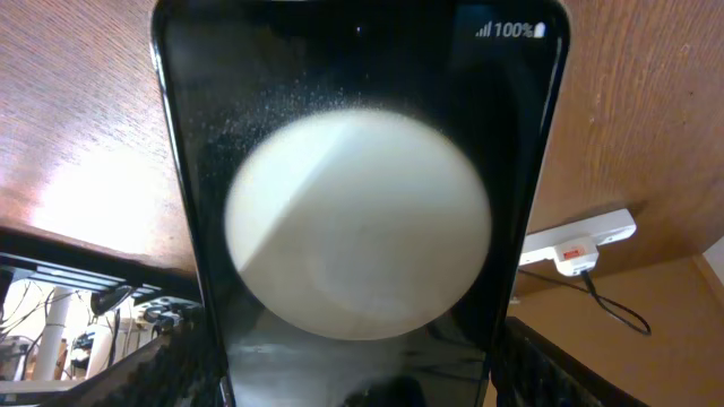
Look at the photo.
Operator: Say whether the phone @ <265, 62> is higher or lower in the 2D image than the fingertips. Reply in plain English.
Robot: The phone @ <265, 62> is higher in the 2D image.
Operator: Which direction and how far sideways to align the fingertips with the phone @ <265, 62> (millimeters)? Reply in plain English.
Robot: 15 mm to the left, roughly.
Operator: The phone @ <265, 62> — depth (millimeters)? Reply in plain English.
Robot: Estimated at 62 mm.
